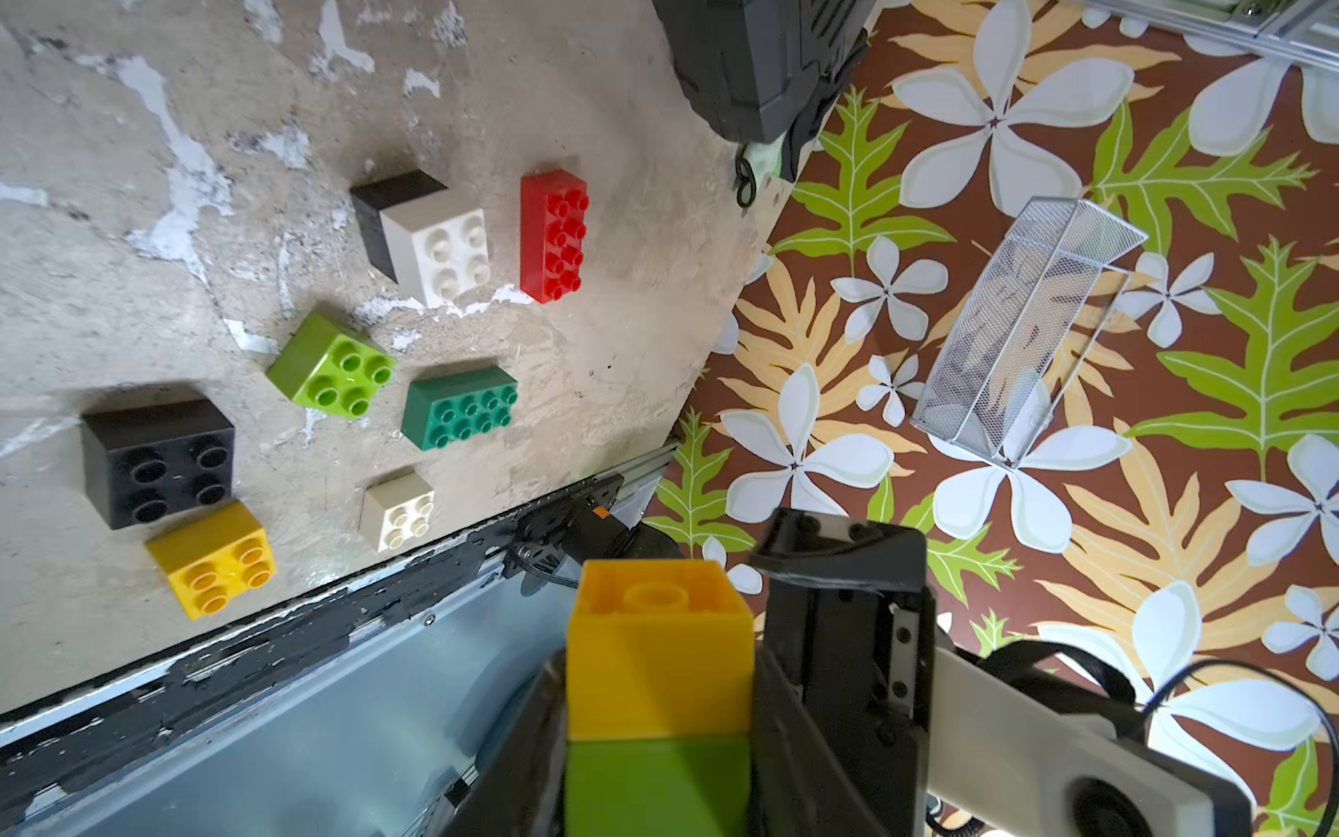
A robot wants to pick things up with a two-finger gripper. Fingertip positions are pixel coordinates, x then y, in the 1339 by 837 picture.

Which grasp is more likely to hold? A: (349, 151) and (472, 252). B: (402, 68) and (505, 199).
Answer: A

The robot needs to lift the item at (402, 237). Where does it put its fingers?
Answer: [[354, 144], [422, 310]]

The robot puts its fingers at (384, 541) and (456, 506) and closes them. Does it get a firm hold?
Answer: No

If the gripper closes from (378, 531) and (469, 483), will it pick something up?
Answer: No

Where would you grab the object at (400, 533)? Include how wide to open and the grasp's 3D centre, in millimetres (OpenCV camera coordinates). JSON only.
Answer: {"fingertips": [[333, 533], [441, 480]], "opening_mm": 67, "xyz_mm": [-163, 52, 281]}

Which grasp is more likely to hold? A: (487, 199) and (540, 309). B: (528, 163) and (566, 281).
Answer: B

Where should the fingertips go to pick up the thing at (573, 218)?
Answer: [[525, 309], [535, 156]]

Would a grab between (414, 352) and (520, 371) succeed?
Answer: No

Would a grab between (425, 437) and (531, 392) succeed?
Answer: No

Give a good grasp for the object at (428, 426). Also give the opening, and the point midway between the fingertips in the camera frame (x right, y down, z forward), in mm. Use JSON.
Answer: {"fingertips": [[416, 454], [430, 363]], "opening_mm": 59, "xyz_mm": [-136, 0, 263]}

